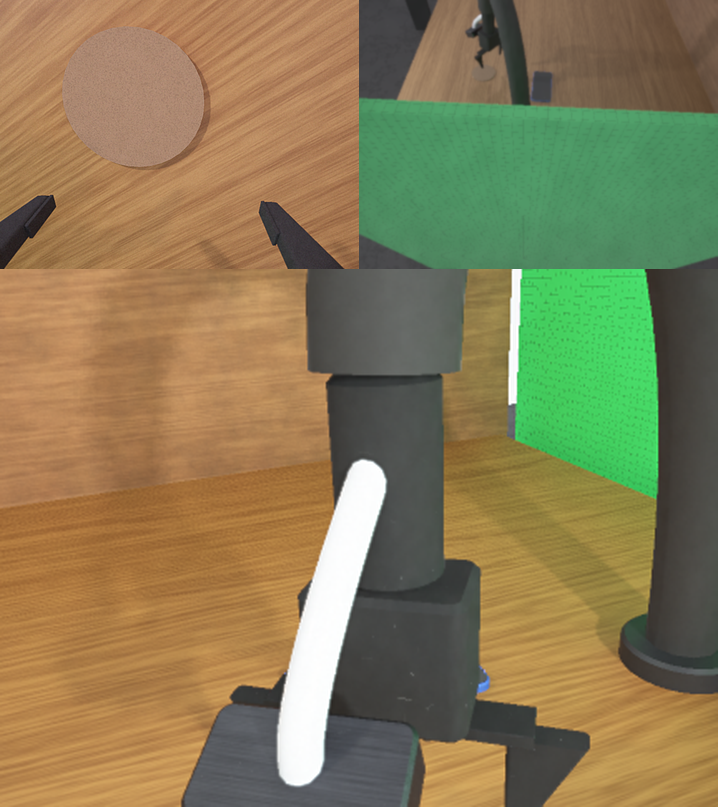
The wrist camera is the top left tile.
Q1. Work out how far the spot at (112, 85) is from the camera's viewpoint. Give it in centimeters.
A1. About 13.7 cm

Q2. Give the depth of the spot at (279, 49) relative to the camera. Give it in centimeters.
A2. About 13.1 cm

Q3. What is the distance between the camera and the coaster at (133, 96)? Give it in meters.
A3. About 0.139 m

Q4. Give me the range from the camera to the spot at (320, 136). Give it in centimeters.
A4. About 15.0 cm

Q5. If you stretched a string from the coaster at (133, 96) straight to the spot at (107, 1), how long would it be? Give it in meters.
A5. About 0.054 m

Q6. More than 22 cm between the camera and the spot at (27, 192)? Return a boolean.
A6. False

